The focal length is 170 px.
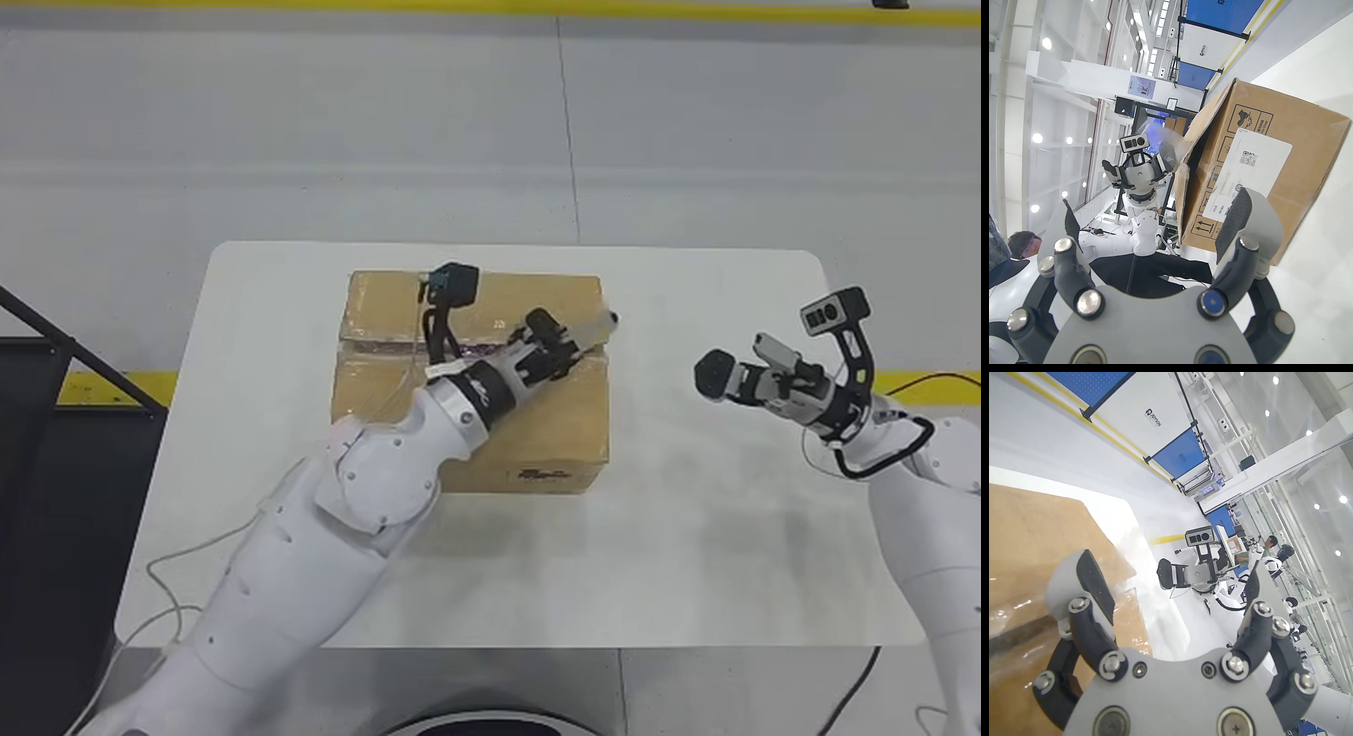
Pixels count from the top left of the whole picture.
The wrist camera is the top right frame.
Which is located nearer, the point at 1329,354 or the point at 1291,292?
the point at 1329,354

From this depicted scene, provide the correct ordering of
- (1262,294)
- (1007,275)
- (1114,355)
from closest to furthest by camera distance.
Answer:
(1114,355), (1262,294), (1007,275)

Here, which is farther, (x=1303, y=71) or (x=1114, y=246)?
(x=1114, y=246)

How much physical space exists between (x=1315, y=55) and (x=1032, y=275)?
80.6 centimetres

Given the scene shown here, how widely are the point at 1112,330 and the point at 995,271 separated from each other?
61.4 cm

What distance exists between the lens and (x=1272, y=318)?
0.223 ft

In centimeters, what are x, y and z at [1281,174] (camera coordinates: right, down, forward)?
(14.9, -0.9, 23.0)

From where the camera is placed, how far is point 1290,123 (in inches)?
8.32

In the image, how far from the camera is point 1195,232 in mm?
258

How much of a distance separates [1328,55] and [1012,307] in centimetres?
79.9

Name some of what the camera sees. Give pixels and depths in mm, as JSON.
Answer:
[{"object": "white label", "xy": [1253, 173], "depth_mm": 231}]

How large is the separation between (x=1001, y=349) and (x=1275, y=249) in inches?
22.01

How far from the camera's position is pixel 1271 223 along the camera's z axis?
0.259 ft

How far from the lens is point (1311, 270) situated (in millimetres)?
217

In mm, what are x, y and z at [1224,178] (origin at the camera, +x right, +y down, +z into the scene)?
(73, -1, 234)

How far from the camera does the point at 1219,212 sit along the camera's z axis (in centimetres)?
24.8

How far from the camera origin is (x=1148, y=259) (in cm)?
106.6

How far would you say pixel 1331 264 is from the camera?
193 millimetres
